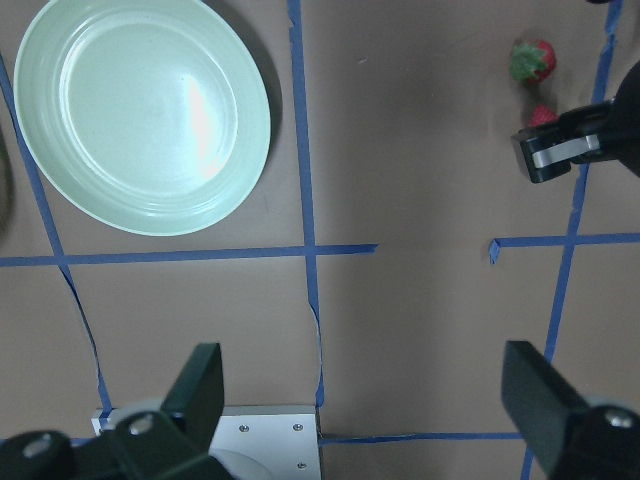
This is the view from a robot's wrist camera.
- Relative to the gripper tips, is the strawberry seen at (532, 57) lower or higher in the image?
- higher
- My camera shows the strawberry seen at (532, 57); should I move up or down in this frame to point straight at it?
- up
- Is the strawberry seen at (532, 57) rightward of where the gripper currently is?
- yes
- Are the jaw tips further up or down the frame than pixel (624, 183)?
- down
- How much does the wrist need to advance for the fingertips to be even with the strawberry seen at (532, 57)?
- around 20.9 centimetres
